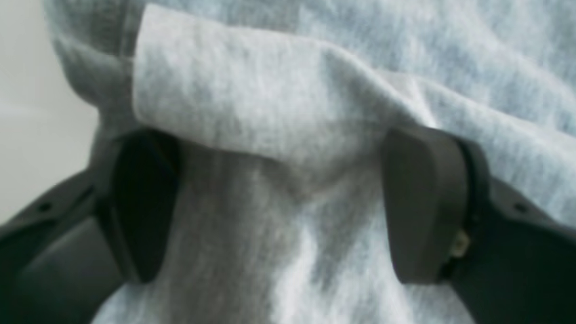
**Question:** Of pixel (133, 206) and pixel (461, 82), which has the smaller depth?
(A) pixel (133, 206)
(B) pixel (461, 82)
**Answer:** (A)

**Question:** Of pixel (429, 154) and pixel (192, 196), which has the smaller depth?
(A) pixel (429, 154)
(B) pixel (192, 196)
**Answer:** (A)

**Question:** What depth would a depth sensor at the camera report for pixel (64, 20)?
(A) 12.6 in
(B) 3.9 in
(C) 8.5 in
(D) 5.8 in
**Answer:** (B)

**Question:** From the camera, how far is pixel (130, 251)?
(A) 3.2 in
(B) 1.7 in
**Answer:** (A)

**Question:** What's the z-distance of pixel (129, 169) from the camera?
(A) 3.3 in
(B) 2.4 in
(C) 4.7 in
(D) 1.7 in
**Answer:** (A)

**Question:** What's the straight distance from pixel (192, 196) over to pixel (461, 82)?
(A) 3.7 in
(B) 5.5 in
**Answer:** (A)

